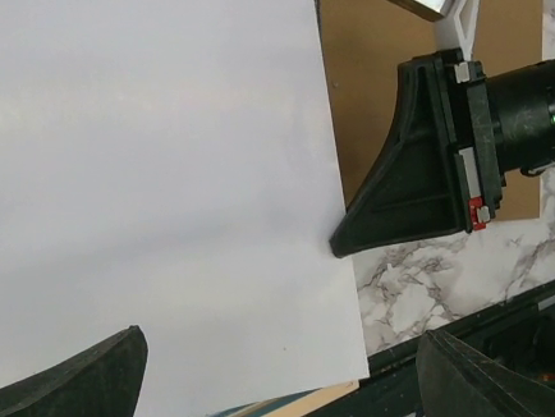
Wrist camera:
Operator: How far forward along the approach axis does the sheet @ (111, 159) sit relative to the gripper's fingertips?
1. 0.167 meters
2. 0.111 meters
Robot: 1
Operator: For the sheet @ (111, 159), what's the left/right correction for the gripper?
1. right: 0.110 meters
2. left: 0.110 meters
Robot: 2
